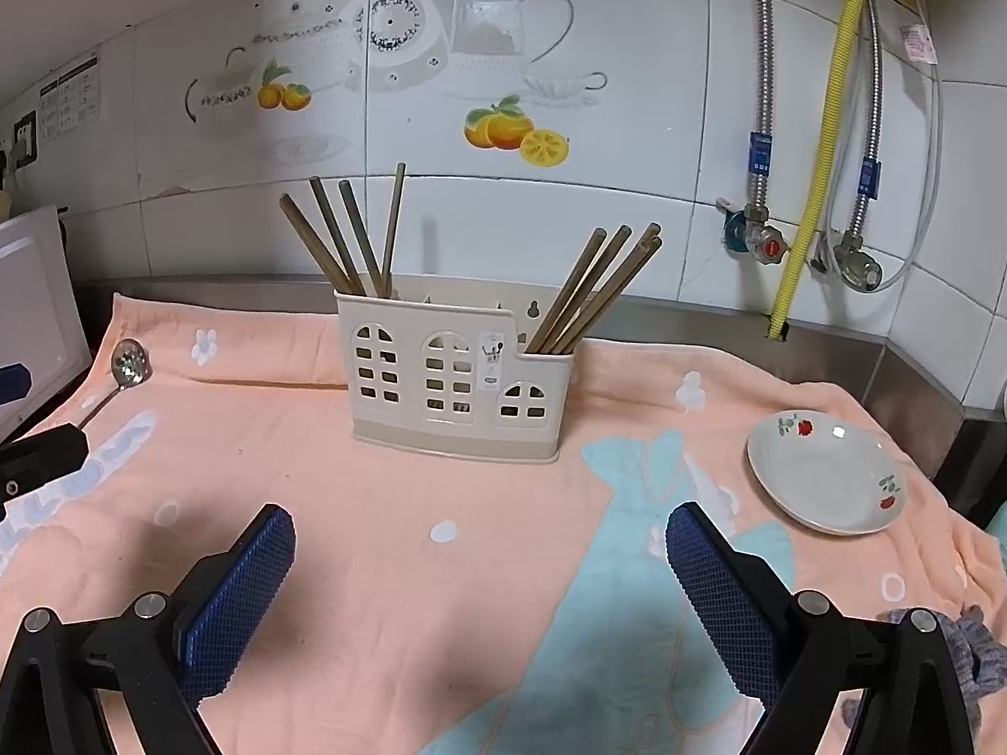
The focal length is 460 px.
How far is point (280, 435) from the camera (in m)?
0.416
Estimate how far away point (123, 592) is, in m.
0.238
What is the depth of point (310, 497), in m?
0.352
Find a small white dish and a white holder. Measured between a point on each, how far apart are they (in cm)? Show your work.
Small white dish: pixel (826, 472), depth ~ 36.3 cm
White holder: pixel (442, 377), depth ~ 36.9 cm
Difference across the image ~ 39.3 cm
Depth difference = 36.9 - 36.3 = 0.6 cm
Distance = sqrt(difference across the image**2 + depth difference**2) = sqrt(39.3**2 + 0.6**2) = 39.3 cm
